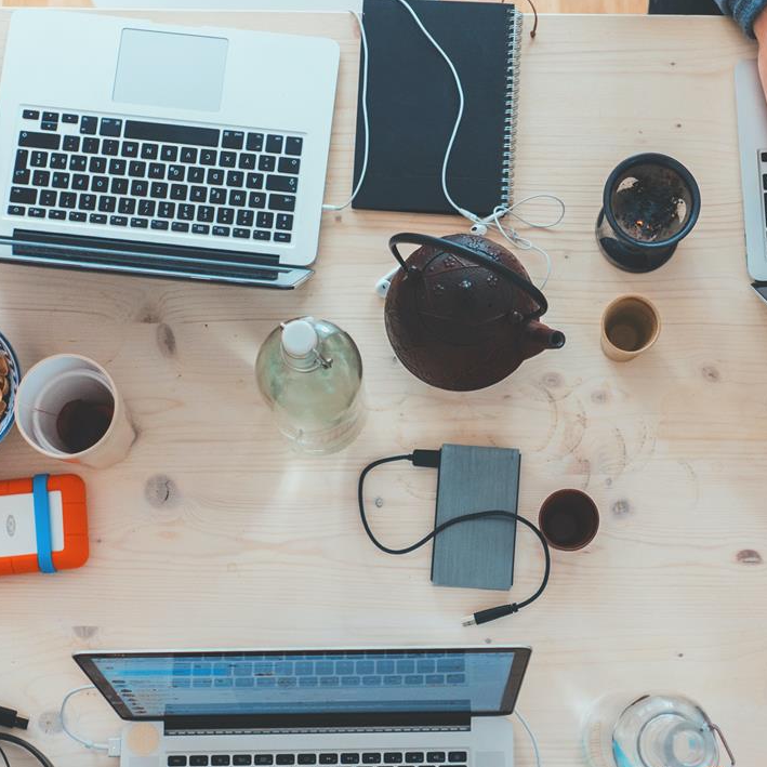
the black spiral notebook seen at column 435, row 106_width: 0.14 metres
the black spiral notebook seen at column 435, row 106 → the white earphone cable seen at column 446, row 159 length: 0.05 metres
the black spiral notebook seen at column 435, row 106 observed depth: 1.05 metres
